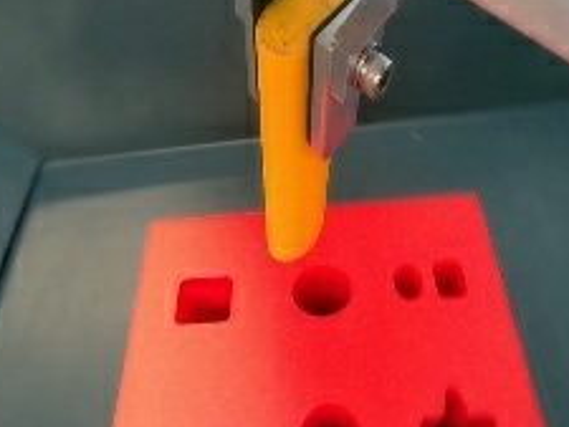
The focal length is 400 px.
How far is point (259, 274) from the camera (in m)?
0.257
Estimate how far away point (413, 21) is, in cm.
32.8
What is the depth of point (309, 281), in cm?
26.1
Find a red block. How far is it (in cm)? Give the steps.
Position in the image: (393, 349)
Opposite edges: (127, 352), (522, 352)
Size in pixels = 522 - 127 = 395 px
Real size ≈ 22.9 cm
Distance = focal length * real size / size in pixels = 400 * 22.9 / 395 = 23.2 cm
